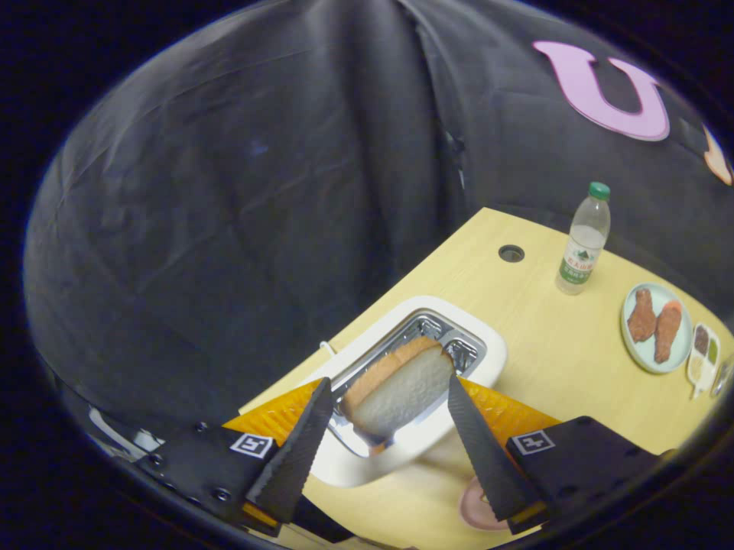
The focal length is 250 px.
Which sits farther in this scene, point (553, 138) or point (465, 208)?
point (465, 208)

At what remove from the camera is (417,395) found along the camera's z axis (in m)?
0.140

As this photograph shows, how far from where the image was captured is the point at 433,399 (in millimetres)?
144

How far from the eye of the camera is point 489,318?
0.361 meters

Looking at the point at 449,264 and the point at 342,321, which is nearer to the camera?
the point at 449,264

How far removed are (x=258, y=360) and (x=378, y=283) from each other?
16.38 inches

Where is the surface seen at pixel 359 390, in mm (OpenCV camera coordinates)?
(-6, 82, 140)

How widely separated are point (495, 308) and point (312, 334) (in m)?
0.475

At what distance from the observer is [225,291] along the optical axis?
0.483 metres

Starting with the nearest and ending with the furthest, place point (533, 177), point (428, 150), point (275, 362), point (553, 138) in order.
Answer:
point (553, 138), point (533, 177), point (428, 150), point (275, 362)

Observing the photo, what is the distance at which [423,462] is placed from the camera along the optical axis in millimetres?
217

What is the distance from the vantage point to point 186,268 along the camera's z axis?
0.414 meters

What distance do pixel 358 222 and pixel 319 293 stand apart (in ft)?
0.717

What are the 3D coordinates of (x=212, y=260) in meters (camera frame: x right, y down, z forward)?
(-0.316, -0.038, 0.442)

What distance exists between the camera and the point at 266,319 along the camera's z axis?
1.845 ft

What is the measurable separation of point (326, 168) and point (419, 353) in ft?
1.556

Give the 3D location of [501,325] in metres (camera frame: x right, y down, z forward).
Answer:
(0.209, 0.091, 0.343)

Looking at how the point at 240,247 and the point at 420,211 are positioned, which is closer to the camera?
the point at 240,247

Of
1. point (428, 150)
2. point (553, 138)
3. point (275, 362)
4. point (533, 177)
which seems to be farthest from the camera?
point (275, 362)

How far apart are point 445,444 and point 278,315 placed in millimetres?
481

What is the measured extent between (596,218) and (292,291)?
610 millimetres

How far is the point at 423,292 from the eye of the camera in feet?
1.477

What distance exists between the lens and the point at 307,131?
1.365 ft
